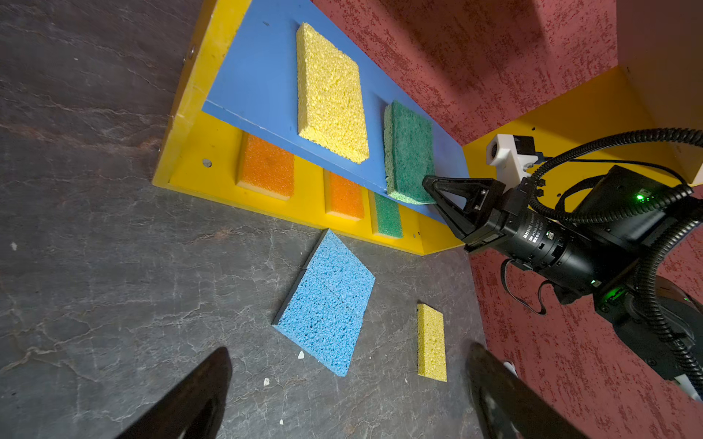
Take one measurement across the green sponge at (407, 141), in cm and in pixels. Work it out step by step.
Actual size ≈ 12.6 cm
Edge pixels: (406, 107), (411, 203)
Size in pixels = √((411 − 406)² + (203 − 107)²) = 96 px
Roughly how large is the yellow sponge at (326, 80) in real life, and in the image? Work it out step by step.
Actual size ≈ 12.2 cm
Edge pixels: (321, 35), (334, 152)
Size in pixels = √((334 − 321)² + (152 − 35)²) = 118 px
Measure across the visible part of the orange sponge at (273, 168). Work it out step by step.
Actual size ≈ 6.9 cm
Edge pixels: (240, 158), (293, 175)
Size in pixels = √((293 − 240)² + (175 − 158)²) = 56 px
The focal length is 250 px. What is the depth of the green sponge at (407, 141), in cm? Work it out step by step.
Depth = focal length × actual size ÷ size in pixels = 250 × 12.6 ÷ 96 = 32.8 cm
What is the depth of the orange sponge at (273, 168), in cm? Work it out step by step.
Depth = focal length × actual size ÷ size in pixels = 250 × 6.9 ÷ 56 = 30.8 cm
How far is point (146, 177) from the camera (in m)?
0.251
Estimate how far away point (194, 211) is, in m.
0.273
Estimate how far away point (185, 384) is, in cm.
7.4
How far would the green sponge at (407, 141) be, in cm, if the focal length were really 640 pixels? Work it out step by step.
Depth = focal length × actual size ÷ size in pixels = 640 × 12.6 ÷ 96 = 84.0 cm
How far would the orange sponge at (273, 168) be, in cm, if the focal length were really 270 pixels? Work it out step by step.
Depth = focal length × actual size ÷ size in pixels = 270 × 6.9 ÷ 56 = 33.3 cm
